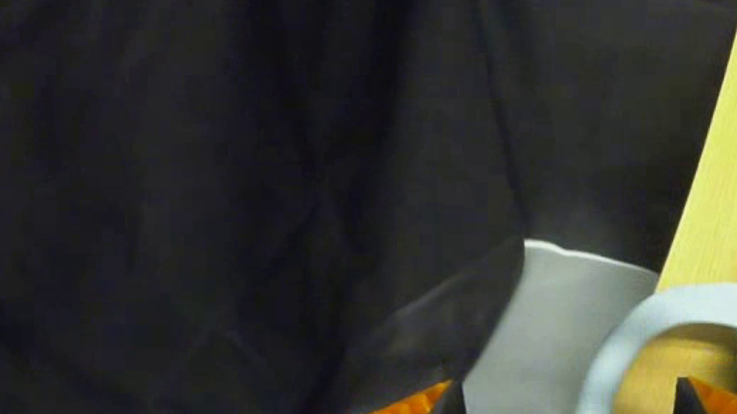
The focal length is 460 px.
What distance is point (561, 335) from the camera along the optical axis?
0.802 metres

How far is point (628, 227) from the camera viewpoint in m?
0.738

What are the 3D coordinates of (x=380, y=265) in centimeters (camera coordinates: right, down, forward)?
(1.5, 9.2, 63.9)

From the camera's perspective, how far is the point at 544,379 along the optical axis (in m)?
0.767

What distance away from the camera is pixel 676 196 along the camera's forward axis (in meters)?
0.617

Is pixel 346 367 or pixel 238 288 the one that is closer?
pixel 238 288

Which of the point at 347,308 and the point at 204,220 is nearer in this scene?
the point at 204,220

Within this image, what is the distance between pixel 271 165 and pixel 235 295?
0.517 ft

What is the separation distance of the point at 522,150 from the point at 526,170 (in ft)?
0.178

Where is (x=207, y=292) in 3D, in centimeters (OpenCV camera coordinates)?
(-17.5, 9.3, 44.5)

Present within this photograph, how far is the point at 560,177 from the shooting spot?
0.720 meters

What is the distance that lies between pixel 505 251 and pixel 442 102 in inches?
14.60

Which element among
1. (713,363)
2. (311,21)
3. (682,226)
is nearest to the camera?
(713,363)

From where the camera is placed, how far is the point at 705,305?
0.146 metres

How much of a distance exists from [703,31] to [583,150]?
29.5 centimetres

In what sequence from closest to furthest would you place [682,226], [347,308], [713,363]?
[713,363] < [682,226] < [347,308]

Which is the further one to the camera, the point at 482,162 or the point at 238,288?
the point at 482,162

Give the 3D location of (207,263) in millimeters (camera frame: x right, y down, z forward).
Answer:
(-168, 59, 436)

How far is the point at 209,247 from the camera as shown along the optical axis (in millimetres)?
432

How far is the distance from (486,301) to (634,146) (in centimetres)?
42.1

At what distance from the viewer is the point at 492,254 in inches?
30.53

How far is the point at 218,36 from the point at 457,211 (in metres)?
0.456

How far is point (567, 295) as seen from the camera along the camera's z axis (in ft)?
2.755
